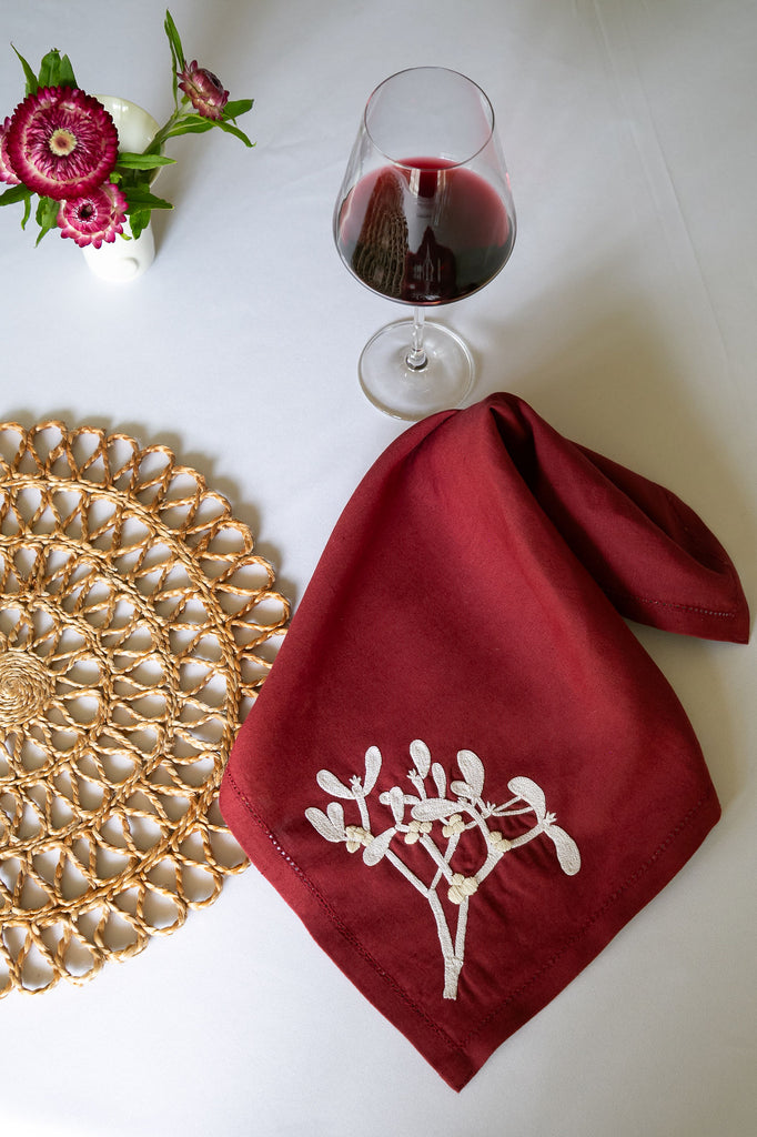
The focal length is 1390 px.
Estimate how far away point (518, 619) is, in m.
0.842
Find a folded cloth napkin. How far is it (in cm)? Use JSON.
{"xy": [482, 724], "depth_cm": 83.3}
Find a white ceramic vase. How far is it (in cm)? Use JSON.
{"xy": [141, 247], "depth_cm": 98.8}
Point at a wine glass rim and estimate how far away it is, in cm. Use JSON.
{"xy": [434, 69], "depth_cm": 84.7}
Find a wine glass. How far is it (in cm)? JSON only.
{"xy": [422, 228], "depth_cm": 80.4}
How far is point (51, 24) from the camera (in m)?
1.098
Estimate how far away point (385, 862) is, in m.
0.808
